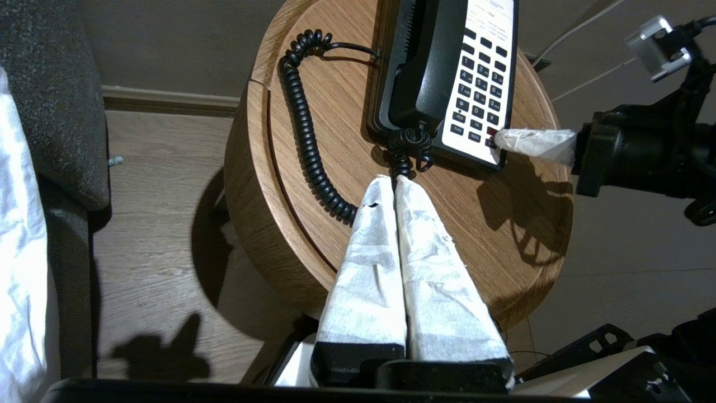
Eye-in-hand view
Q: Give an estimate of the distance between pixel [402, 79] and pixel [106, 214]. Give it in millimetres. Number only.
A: 729
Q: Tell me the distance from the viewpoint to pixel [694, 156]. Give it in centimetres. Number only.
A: 27.1
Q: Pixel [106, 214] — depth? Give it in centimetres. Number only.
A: 75.6
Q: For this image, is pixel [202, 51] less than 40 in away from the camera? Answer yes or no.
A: yes
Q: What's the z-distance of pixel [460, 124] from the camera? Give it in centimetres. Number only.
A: 35.2
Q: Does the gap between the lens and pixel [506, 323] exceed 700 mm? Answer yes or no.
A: no
